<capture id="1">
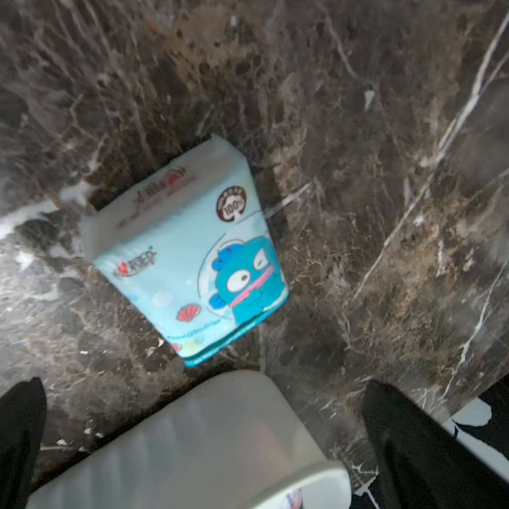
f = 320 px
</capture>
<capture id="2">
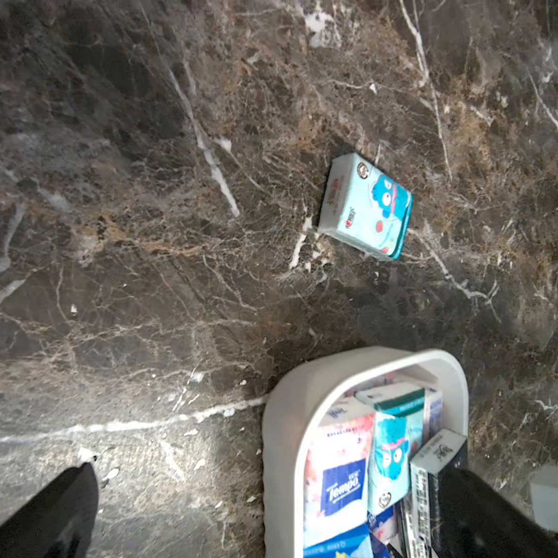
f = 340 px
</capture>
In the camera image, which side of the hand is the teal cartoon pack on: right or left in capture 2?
right
